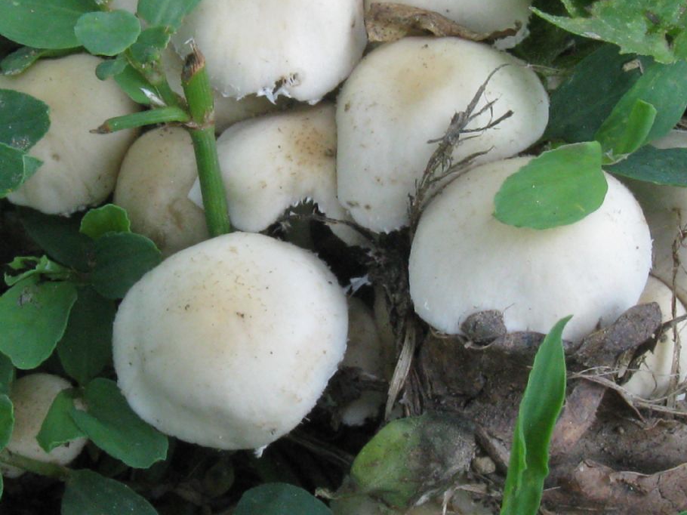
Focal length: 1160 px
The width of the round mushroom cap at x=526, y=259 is 4 centimetres.
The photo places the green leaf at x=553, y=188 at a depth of 18 centimetres.
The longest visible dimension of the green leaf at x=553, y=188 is 2 centimetres.
